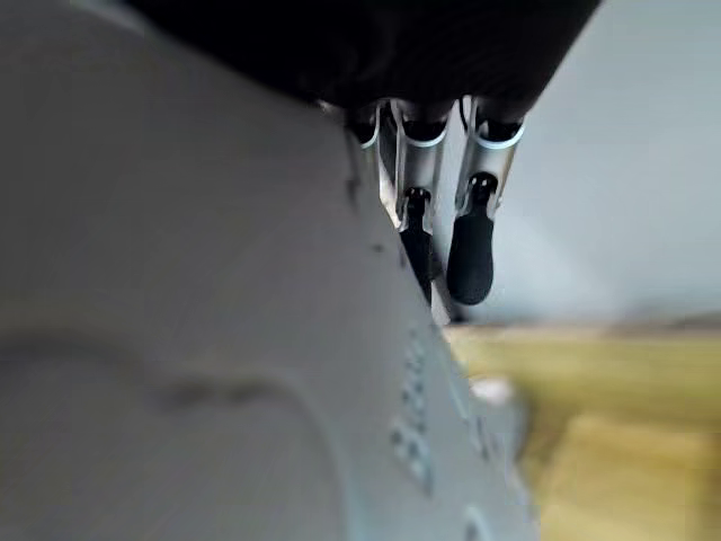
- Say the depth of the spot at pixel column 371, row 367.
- 6.3cm
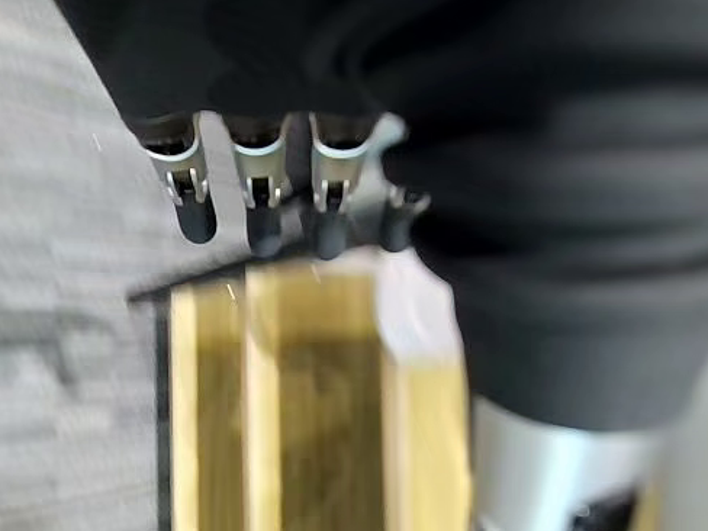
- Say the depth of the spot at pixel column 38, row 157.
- 56.9cm
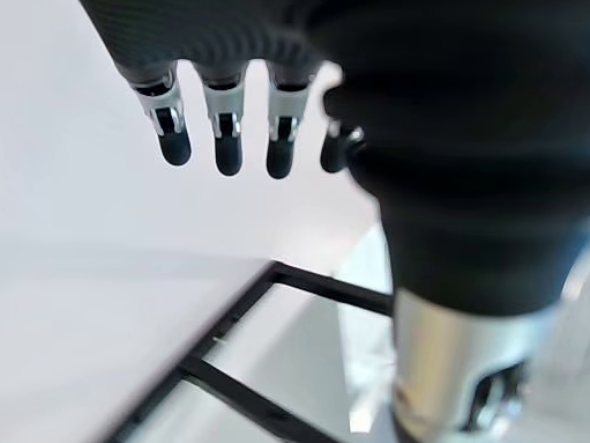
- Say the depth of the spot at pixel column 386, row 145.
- 6.1cm
